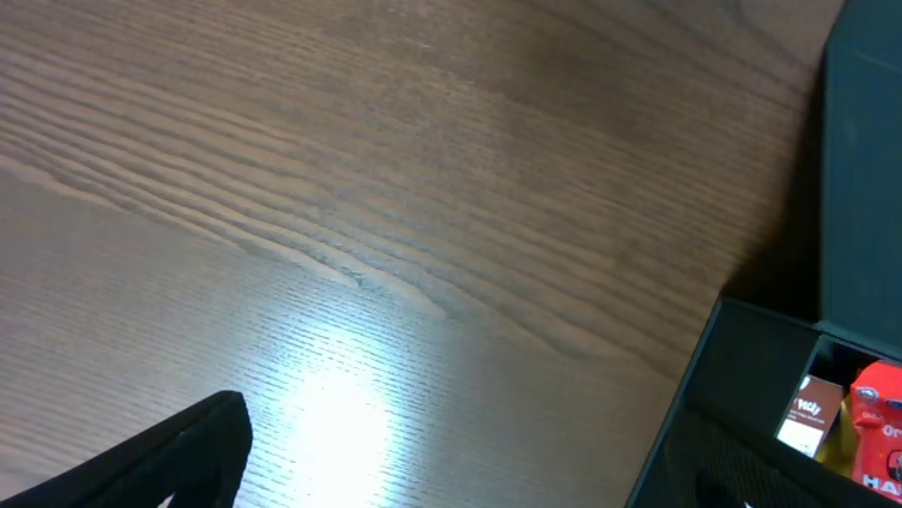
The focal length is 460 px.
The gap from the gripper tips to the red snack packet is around 11.8 inches.
